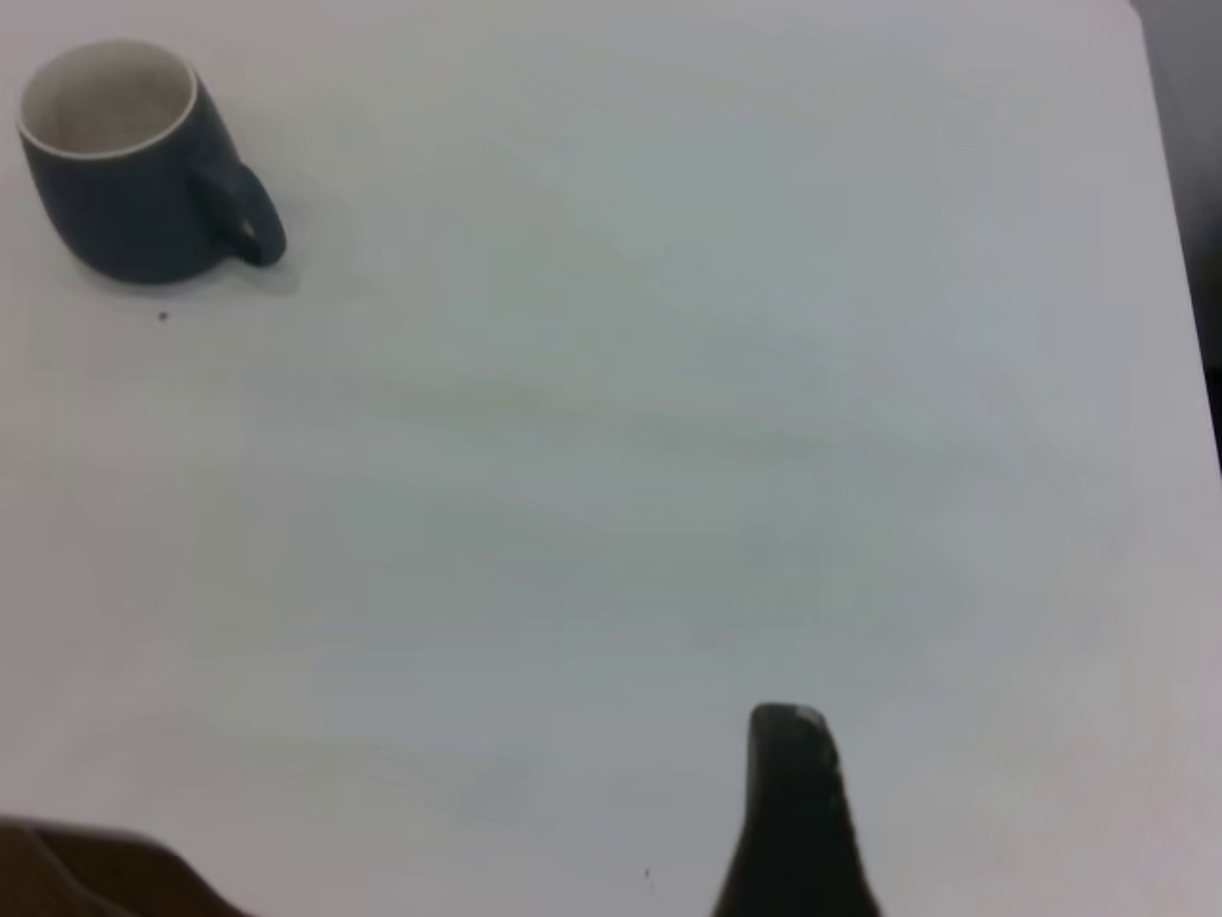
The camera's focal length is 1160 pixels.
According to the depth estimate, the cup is 51.6 centimetres from the camera.
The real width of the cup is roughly 9.1 centimetres.
